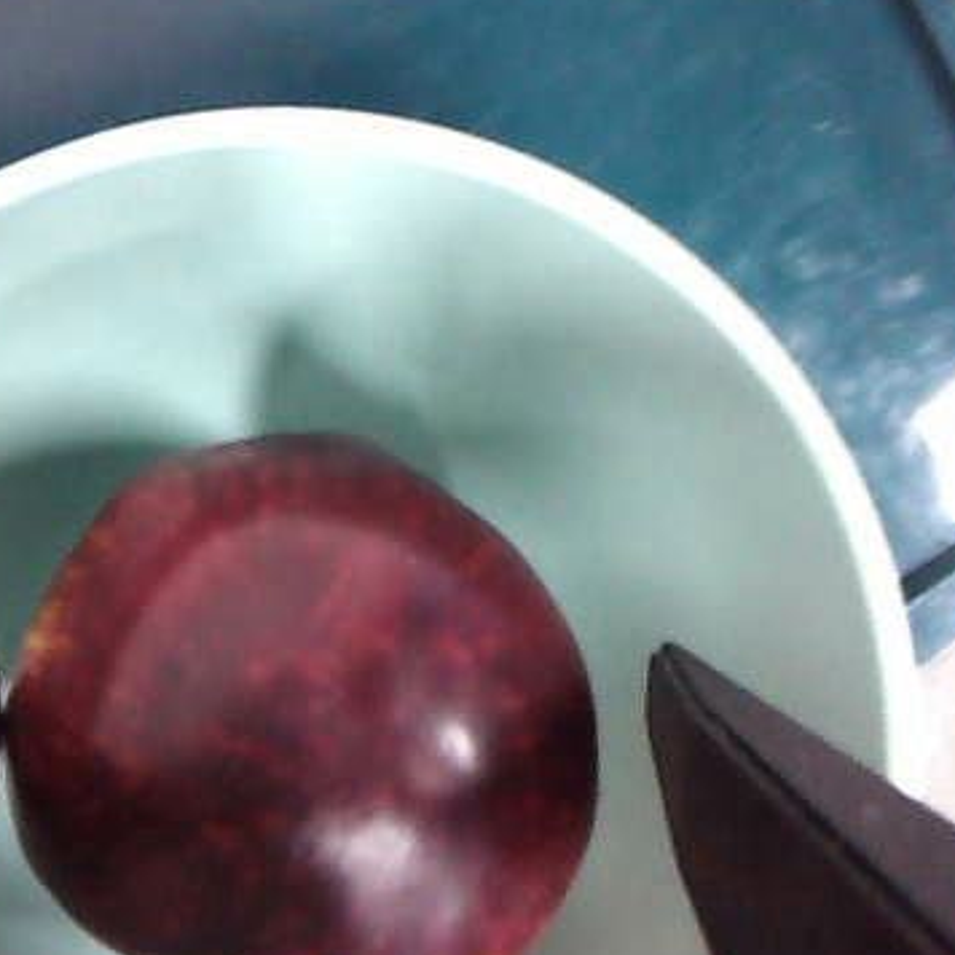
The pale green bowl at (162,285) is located 48 millimetres from the end effector's fingertips.
